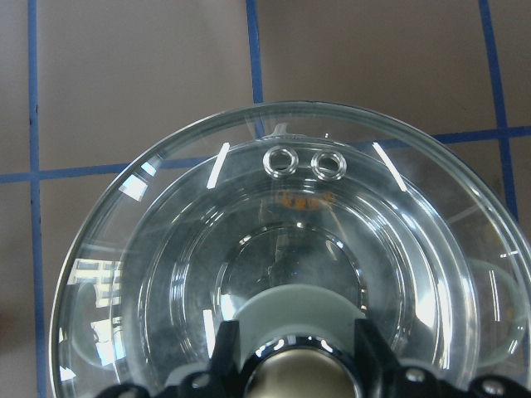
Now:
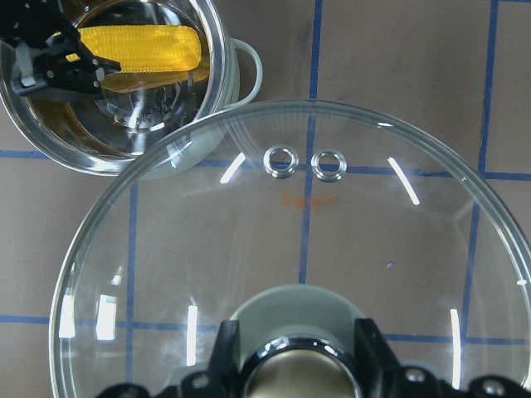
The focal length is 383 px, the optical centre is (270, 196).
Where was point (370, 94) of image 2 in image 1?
out of view
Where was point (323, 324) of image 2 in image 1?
moved
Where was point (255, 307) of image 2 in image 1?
moved
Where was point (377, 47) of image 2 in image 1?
out of view
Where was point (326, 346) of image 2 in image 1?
moved
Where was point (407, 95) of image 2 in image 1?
out of view
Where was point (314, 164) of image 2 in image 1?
moved
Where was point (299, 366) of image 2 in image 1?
moved
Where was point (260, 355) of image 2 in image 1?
moved
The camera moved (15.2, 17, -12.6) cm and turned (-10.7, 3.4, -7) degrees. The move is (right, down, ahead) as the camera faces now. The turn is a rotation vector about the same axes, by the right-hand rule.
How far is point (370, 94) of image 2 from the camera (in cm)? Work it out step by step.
Same point in image 1: out of view, so can't triangulate
Depth ≈ 51.4 cm
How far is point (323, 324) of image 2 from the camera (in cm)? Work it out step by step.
Same point in image 1: it moved, so can't triangulate
Depth ≈ 14.8 cm
